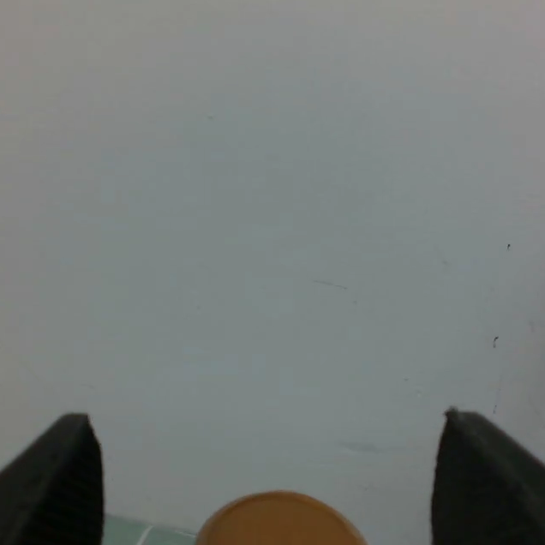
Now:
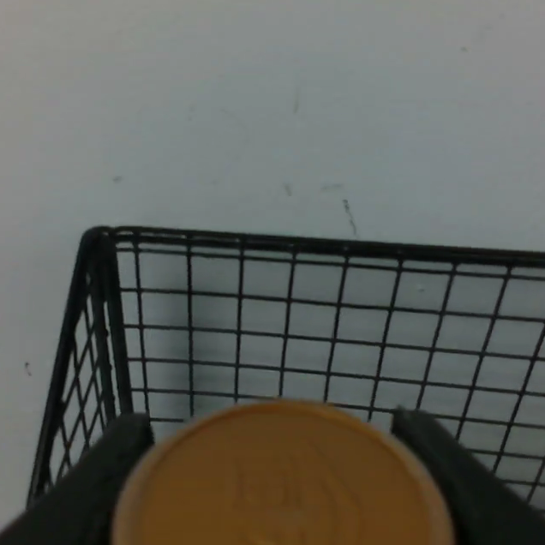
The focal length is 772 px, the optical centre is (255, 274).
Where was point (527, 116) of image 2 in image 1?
out of view
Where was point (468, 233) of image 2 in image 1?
out of view
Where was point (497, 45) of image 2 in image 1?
out of view
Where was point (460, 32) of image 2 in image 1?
out of view
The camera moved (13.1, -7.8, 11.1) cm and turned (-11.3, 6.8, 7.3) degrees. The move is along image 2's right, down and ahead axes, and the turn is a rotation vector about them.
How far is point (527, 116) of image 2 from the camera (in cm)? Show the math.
Match in image 1: out of view, so can't triangulate
Depth by eye ≈ 18.5 cm
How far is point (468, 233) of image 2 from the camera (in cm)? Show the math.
Match in image 1: out of view, so can't triangulate
Depth by eye ≈ 20.5 cm
